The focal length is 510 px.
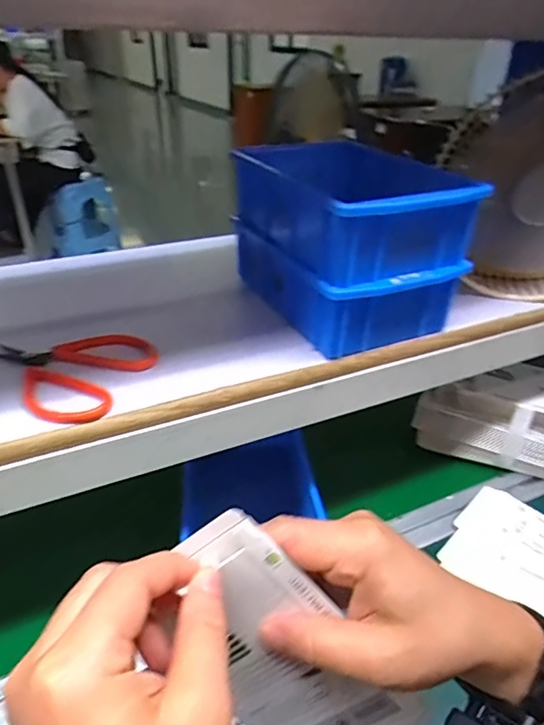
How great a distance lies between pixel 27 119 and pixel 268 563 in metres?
2.598

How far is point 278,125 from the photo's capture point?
112.5 centimetres

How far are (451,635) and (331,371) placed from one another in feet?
0.692

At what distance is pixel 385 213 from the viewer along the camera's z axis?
1.097ft

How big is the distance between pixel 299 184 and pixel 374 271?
0.084 meters

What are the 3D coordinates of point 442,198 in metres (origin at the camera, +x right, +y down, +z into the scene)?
(0.117, -0.113, 0.352)

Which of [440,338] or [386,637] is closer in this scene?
[386,637]

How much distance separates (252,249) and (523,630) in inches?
13.67

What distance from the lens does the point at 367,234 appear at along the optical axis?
34.4 cm

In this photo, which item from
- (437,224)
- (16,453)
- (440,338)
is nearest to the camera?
(16,453)

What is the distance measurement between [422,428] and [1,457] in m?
0.475

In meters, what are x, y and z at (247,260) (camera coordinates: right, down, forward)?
(-0.023, -0.097, 0.490)

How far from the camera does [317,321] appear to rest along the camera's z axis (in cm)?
39.5

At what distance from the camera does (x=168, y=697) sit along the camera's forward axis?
0.592ft

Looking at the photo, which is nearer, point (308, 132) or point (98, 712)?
point (98, 712)

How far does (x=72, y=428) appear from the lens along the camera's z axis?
0.330 metres

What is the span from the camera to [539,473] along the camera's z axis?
601 millimetres

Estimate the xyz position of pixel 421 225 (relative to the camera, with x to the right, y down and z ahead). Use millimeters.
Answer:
(104, -95, 358)

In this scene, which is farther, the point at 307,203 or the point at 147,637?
the point at 307,203

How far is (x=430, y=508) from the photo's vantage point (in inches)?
22.93

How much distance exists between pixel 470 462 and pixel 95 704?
1.812 ft

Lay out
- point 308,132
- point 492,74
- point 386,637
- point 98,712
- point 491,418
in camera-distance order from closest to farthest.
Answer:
point 98,712 < point 386,637 < point 491,418 < point 492,74 < point 308,132

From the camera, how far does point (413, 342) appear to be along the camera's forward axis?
42.4 cm
